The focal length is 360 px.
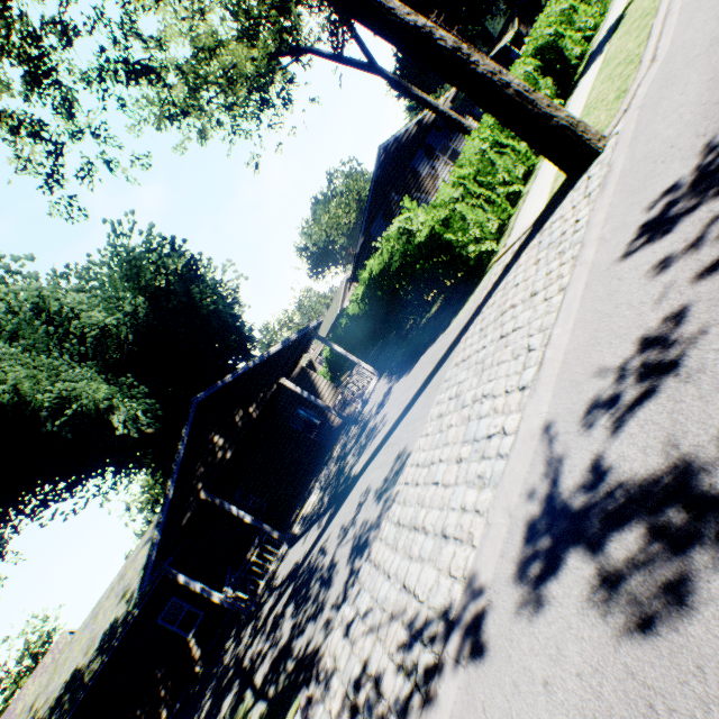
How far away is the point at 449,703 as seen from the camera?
313cm

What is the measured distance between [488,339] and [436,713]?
17.9 ft

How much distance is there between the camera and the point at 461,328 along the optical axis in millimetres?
9180

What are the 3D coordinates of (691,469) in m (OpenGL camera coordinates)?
(2.27, -0.75, -2.46)

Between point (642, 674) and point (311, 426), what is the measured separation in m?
28.2

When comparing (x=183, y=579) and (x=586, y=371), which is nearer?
(x=586, y=371)

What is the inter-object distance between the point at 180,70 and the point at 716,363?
14.5 meters

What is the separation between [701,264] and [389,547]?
5368 mm

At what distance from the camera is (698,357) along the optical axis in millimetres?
2873

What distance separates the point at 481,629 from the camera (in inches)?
129

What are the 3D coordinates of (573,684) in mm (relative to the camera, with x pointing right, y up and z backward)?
(1406, -2136, -2361)

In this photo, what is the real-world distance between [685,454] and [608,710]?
169 cm

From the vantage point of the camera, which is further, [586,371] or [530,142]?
[530,142]

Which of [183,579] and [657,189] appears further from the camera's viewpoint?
[183,579]

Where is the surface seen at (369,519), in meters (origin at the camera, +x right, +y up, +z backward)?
(0.20, -3.32, -7.45)

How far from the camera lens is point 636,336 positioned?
11.8 feet

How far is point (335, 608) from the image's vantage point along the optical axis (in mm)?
6477

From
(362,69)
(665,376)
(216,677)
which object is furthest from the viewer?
(362,69)

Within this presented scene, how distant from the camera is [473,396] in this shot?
6074mm

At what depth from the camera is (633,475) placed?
9.19ft

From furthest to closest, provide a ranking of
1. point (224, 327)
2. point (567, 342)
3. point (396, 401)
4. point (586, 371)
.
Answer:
point (224, 327), point (396, 401), point (567, 342), point (586, 371)

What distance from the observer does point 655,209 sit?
4.49 meters

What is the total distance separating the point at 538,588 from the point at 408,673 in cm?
189
